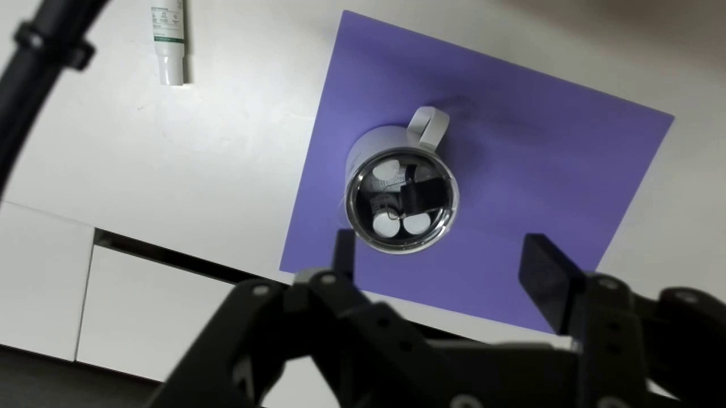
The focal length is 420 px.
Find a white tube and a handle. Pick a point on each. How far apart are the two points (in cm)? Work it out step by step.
White tube: at (165, 29), depth ≈ 33.1 cm
Handle: at (434, 123), depth ≈ 30.6 cm
Offset across the image ≈ 22.5 cm
Depth offset = 33.1 − 30.6 = 2.5 cm
Straight-line distance = √(offset across the image² + depth offset²) = √(22.5² + 2.5²) = 22.6 cm
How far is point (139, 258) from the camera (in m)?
0.427
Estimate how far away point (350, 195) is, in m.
0.311
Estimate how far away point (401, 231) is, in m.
0.327
